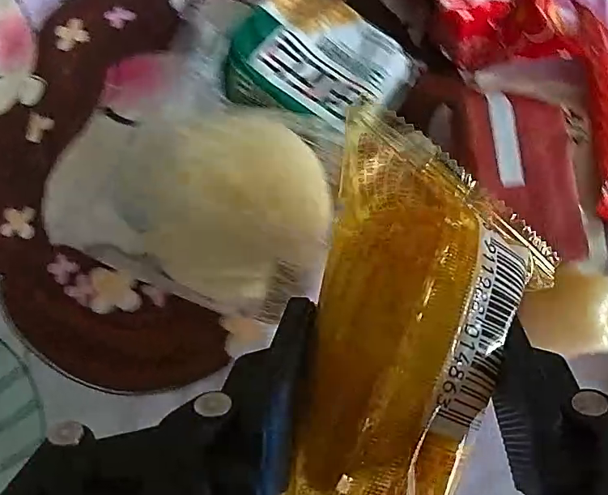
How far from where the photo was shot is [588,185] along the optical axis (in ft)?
0.588

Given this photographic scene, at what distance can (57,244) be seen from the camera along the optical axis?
15.7 centimetres

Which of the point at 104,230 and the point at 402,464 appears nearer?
the point at 402,464

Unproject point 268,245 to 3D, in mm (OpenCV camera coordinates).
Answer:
(-9, -1, 130)

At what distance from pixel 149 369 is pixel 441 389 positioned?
97mm

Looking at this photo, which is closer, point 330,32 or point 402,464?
point 402,464

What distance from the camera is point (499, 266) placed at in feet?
0.324

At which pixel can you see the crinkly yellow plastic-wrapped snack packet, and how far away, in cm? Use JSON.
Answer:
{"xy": [397, 333], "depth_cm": 9.4}

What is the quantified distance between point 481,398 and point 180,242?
3.40 inches

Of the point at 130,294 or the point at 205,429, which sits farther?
the point at 130,294

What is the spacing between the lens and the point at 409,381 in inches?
3.67

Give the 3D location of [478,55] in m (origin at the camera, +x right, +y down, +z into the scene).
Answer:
(0.072, -0.080, 0.187)

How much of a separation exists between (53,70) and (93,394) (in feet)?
0.389

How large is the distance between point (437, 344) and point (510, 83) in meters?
0.147

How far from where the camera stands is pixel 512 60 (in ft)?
0.598

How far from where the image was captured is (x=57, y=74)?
0.553 ft

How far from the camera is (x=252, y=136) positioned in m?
0.133

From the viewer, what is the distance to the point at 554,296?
0.484 ft
